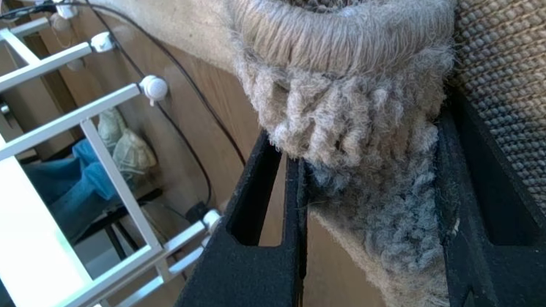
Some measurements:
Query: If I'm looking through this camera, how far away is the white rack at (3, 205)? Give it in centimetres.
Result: ~113 centimetres
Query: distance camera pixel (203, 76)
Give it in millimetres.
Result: ~757 millimetres
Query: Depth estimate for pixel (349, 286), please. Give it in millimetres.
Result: ~791 millimetres
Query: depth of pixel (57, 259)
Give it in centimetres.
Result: ~117 centimetres
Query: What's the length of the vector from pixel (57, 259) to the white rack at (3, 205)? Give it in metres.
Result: ~0.17 metres
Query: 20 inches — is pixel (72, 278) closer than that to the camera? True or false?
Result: False
